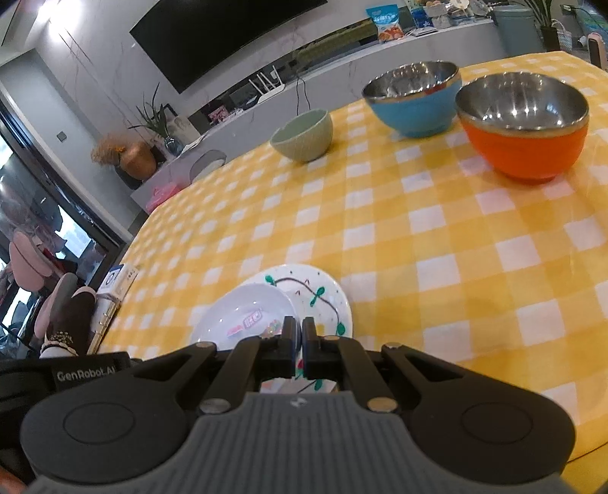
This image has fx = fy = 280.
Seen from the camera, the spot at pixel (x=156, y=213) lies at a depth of 72 cm.
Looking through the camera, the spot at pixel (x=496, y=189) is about 20 cm away.
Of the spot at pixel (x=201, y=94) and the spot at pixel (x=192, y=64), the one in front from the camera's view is the spot at pixel (x=192, y=64).
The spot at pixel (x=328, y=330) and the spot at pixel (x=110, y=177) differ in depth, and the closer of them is the spot at pixel (x=328, y=330).
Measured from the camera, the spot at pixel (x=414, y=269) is 20 cm away.
